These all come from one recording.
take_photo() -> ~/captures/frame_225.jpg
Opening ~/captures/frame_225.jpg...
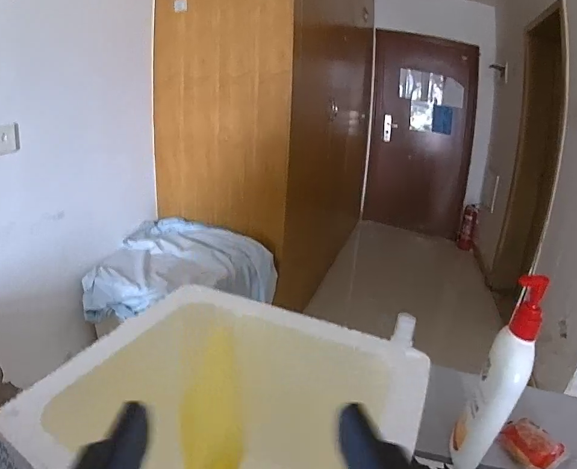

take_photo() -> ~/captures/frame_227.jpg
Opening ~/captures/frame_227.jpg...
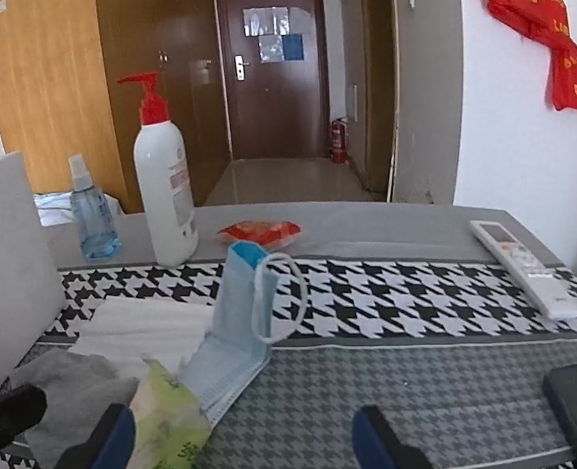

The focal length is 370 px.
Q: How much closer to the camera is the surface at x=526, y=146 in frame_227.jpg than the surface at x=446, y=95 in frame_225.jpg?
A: 2.05 m
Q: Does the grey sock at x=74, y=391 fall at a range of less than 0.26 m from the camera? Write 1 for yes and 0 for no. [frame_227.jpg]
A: 1
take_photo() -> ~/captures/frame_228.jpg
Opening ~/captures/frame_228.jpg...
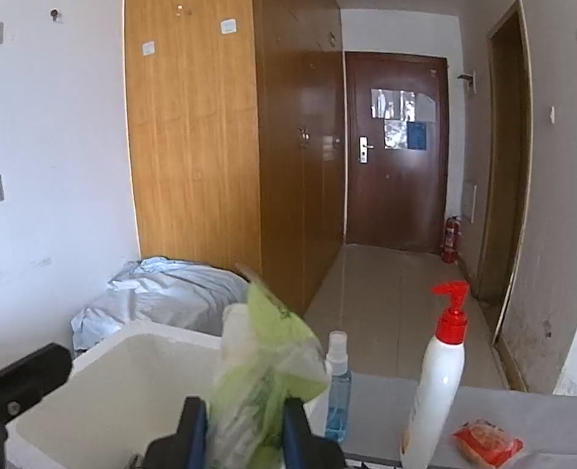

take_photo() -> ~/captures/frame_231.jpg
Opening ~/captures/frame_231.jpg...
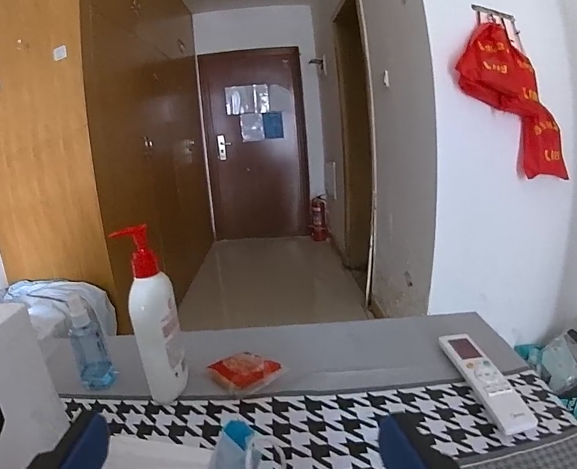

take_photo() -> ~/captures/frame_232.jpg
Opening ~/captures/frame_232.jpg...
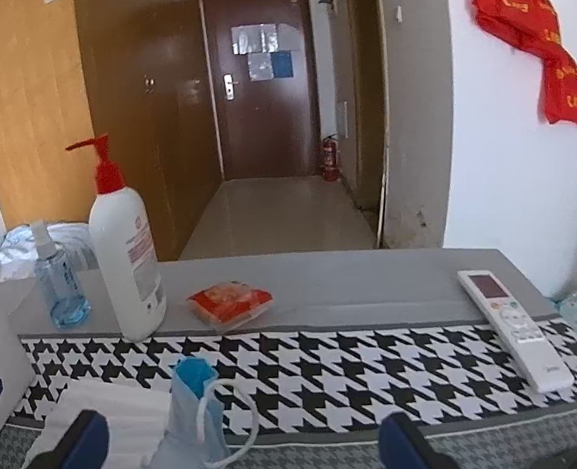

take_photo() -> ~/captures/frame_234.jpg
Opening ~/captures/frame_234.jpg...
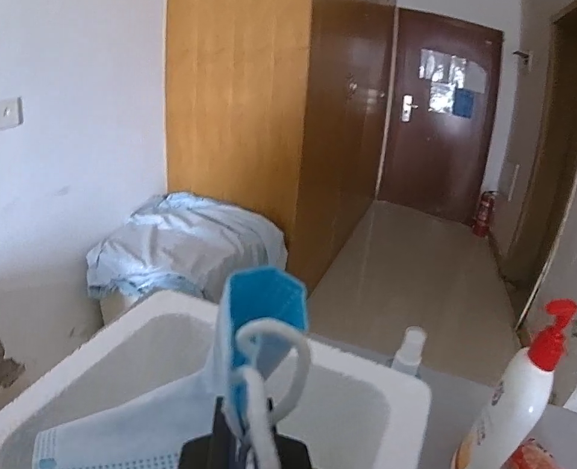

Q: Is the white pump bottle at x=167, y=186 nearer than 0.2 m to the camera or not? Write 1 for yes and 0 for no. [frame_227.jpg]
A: 0
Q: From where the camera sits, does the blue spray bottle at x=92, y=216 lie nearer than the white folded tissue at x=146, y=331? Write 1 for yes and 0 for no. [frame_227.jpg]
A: 0
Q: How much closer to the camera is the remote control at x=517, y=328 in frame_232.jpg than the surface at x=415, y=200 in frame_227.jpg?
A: 1.44 m
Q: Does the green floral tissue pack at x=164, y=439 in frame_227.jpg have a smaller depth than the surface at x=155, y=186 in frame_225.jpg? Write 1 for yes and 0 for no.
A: 1
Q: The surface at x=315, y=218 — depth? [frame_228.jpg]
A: Approx. 2.44 m
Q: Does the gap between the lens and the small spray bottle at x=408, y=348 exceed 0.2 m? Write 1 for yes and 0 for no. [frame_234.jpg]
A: 1
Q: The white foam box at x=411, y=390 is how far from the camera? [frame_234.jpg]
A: Approx. 0.17 m
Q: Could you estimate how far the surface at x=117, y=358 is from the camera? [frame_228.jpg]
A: Approx. 0.25 m
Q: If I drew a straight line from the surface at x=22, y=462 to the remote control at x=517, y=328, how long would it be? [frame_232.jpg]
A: Approx. 0.45 m
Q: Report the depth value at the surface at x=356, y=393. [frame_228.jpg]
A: Approx. 0.44 m
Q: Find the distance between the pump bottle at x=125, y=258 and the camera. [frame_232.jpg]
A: Approx. 0.30 m
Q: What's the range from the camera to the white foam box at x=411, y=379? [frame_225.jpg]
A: Approx. 0.18 m
